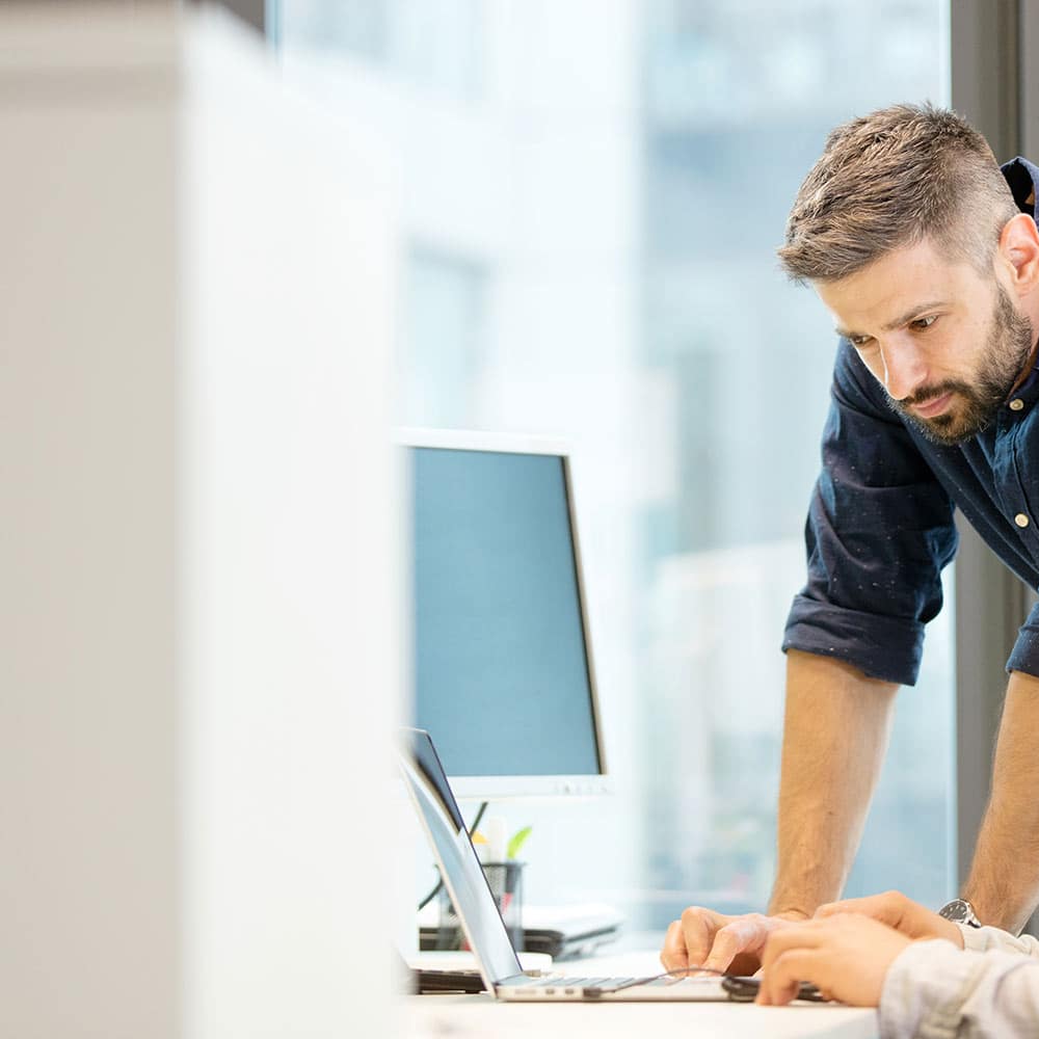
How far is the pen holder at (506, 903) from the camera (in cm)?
295.7
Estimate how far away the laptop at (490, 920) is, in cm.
260.3
